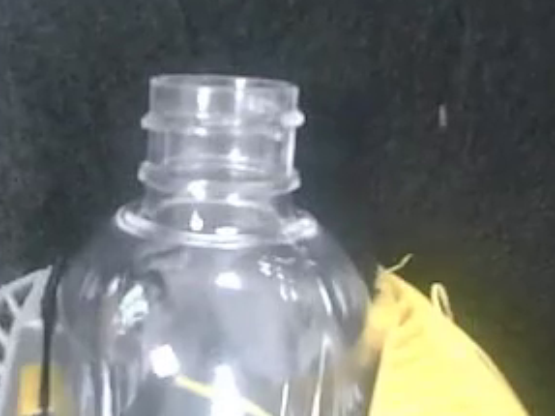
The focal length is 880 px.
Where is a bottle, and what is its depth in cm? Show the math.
Position in the image: (205, 337)
Endpoints: (49, 363), (360, 365)
Apparent size = √((360 − 49)² + (365 − 363)²) = 311 px
True size ≈ 4.0 cm
Distance from the camera = focal length × true size / apparent size = 880 × 4.0 / 311 = 11.3 cm
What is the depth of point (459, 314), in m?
0.134
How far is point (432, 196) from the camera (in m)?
0.131
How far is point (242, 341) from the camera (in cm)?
10.5
